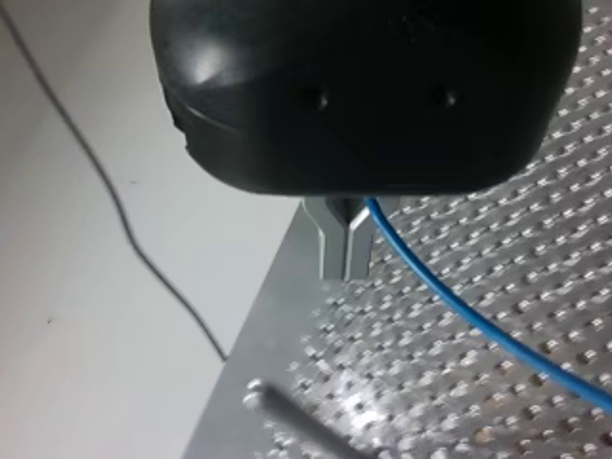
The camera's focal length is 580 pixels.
At what distance from the camera does the point at (402, 215) appear? approximately 40.9 centimetres
Find out if the point at (547, 142) is farther than 100 centimetres from the camera
Answer yes or no. no
The point at (138, 180) and the point at (402, 215): distance? approximately 116.7 centimetres
does the point at (553, 391) sit closer to the lens than the point at (60, 303) does
Answer yes or no. yes
